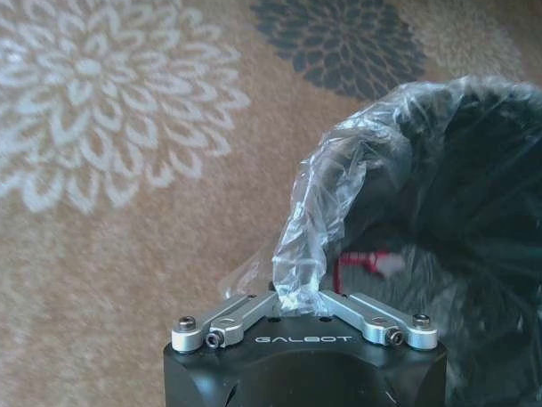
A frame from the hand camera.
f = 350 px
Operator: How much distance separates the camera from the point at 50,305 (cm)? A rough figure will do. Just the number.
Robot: 35
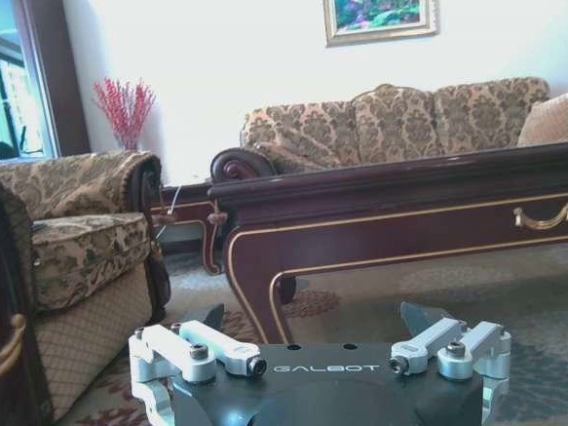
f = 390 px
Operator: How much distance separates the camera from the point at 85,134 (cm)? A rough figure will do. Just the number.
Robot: 277
